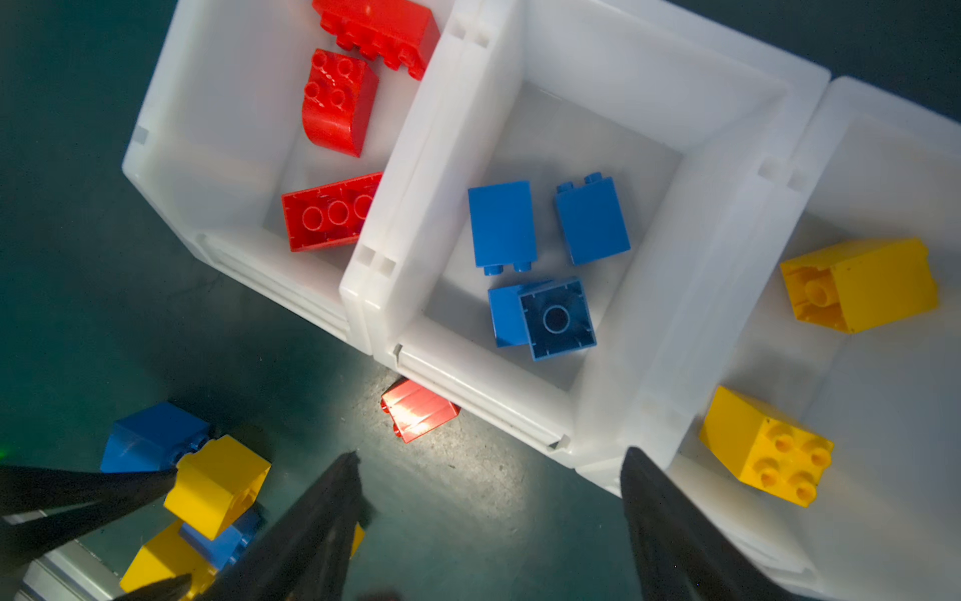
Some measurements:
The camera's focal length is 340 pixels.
Prompt: How far should the jaws open to grab the blue lego at (588, 207), in inches? Just the number.
Response: 1.2

Prompt: Which is closer: the yellow brick at (221, 474), the yellow lego at (779, 458)?
Response: yellow lego

